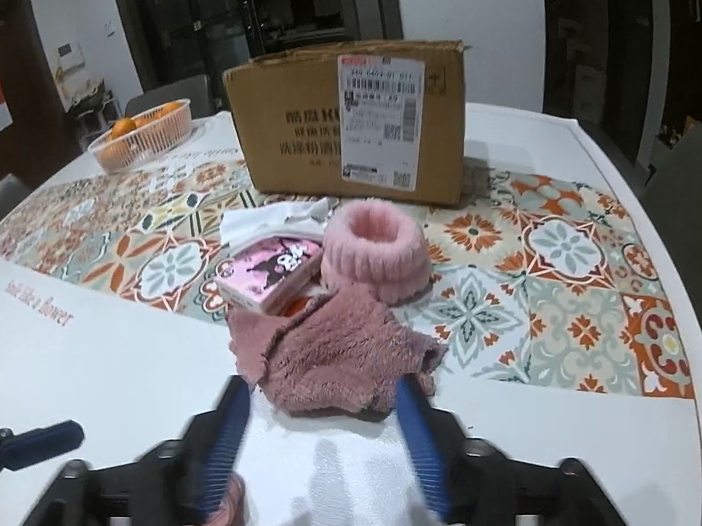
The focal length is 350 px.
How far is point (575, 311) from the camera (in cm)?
20.4
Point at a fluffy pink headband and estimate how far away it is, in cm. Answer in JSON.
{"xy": [373, 245], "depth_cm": 21.2}
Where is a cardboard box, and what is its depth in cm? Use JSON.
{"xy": [283, 99], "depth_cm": 28.7}
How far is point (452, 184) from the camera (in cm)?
28.9
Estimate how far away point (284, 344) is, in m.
0.178
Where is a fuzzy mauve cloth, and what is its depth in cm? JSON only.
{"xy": [343, 354], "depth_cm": 17.8}
